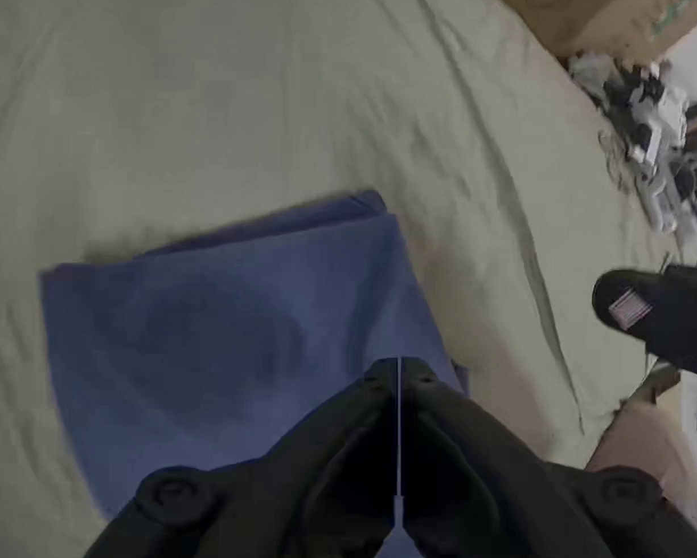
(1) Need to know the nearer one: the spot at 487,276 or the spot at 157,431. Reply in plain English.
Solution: The spot at 157,431, it seems.
